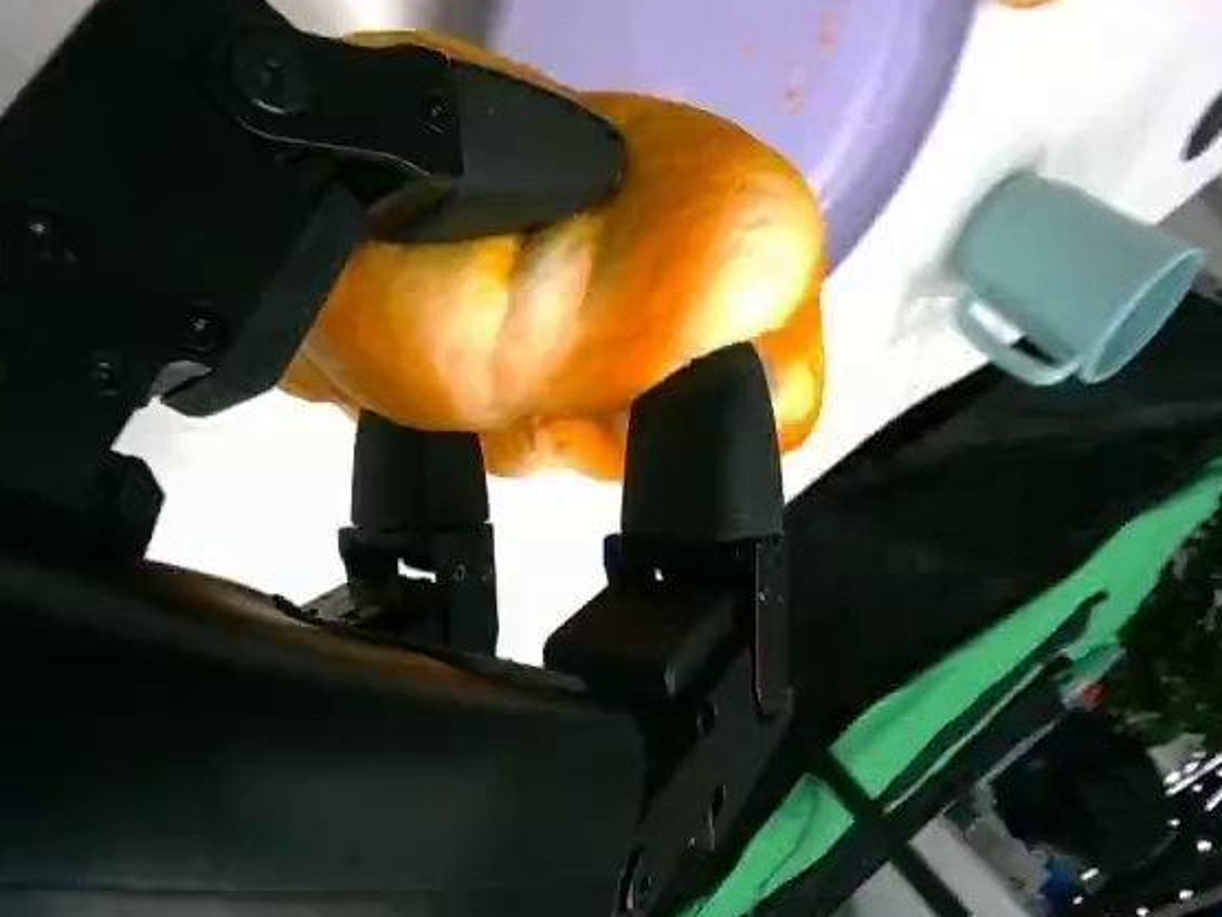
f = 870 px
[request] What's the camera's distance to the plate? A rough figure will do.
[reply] Along the camera's viewing axis, the plate is 0.29m out.
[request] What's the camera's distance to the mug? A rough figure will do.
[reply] Along the camera's viewing axis, the mug is 0.40m out.
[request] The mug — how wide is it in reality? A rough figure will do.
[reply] The width of the mug is 0.11m.
